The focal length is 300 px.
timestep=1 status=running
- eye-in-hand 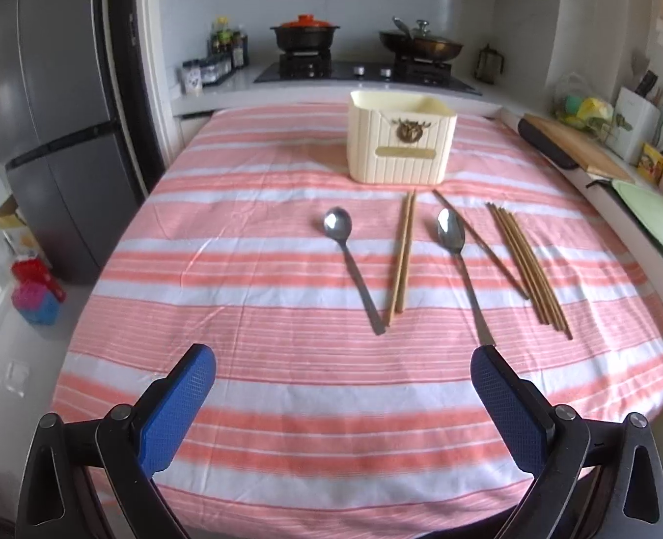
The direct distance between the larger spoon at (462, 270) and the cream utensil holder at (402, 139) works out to 212 mm.
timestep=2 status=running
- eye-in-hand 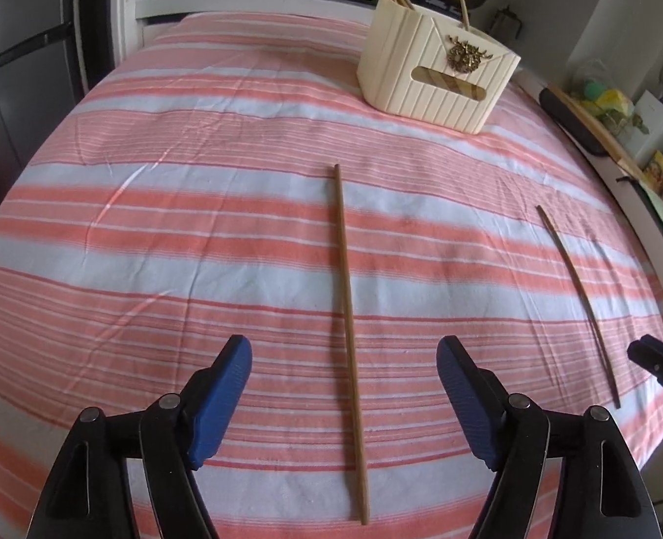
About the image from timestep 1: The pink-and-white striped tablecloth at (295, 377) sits 251 mm from the camera.
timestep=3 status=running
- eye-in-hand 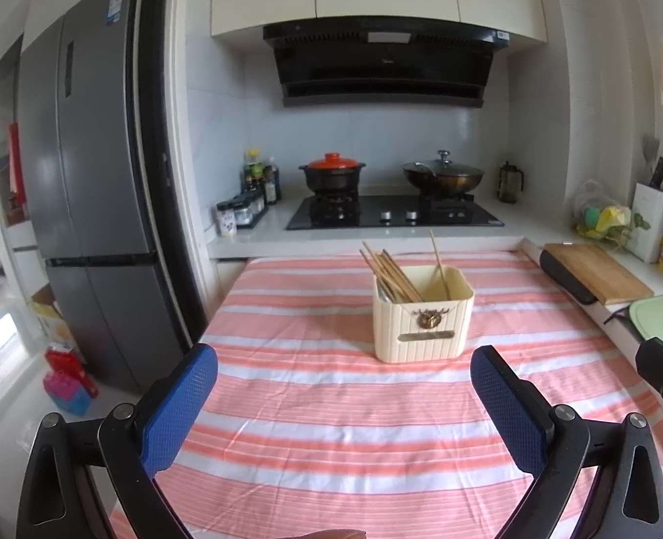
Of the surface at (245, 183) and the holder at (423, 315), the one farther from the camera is the surface at (245, 183).
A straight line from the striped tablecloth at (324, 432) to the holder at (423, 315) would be 229 mm long.
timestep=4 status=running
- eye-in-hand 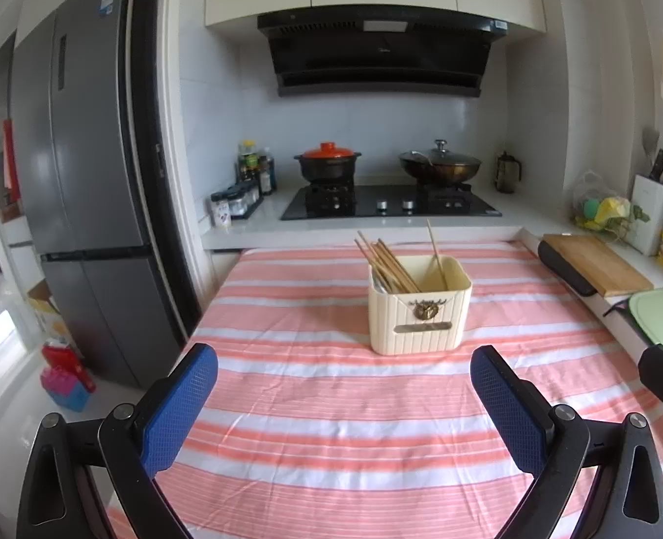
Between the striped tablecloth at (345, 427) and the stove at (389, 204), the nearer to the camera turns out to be the striped tablecloth.
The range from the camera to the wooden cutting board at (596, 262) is 548 mm.
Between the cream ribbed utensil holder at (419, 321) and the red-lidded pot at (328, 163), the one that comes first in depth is the cream ribbed utensil holder.
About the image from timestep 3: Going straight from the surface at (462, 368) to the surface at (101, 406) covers 1742 mm.
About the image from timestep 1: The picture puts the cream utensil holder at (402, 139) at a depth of 410 mm.
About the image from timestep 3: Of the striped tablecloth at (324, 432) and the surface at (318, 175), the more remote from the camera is the surface at (318, 175).
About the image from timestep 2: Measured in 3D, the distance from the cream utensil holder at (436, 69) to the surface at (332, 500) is 363 mm.
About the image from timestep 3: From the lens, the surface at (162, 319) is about 997 mm away.
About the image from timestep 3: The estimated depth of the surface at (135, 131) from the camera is 703 mm.
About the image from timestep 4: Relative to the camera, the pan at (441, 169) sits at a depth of 938 mm.
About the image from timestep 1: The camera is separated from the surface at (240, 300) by 309 mm.
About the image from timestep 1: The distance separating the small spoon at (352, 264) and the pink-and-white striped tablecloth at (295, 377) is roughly 149 mm.
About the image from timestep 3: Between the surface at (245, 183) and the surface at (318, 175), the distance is 377 mm.
